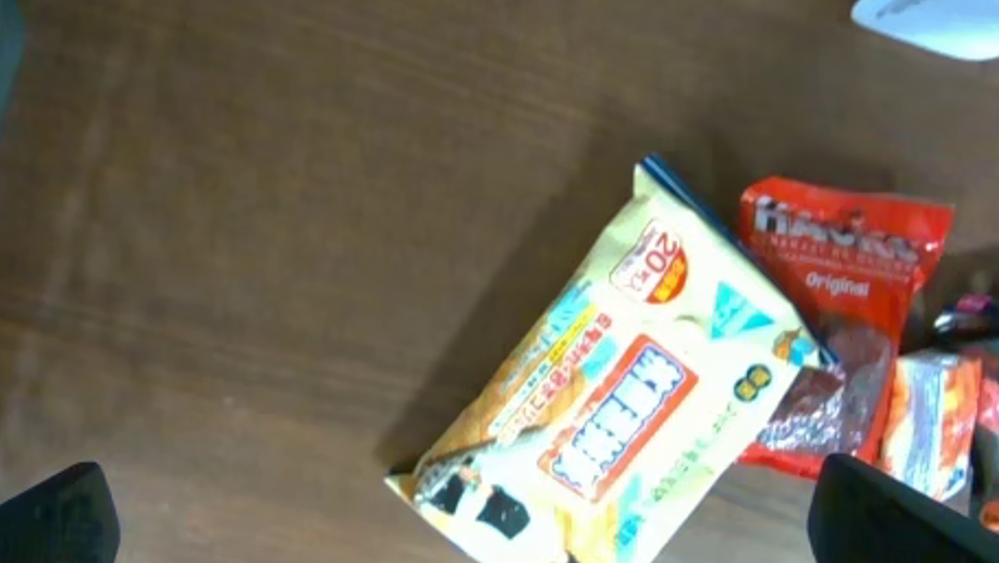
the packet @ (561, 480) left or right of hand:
right
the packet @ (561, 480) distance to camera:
14 inches
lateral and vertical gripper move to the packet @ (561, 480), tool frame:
right: 2 inches, then down: 7 inches
